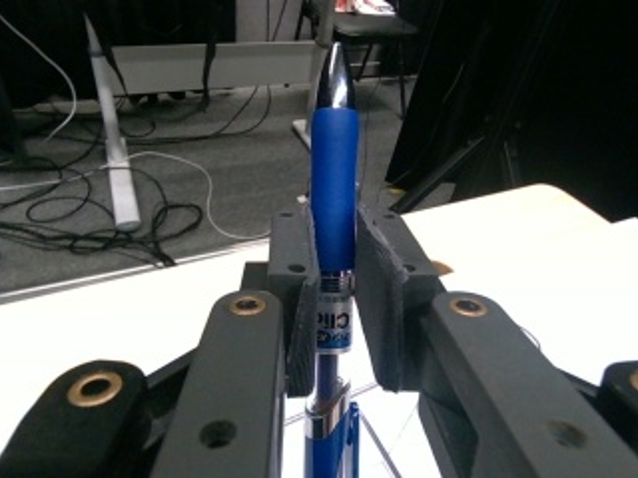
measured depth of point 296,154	168 cm
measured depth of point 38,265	113 cm
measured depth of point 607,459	5 cm
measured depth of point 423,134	131 cm
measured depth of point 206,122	178 cm
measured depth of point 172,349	29 cm
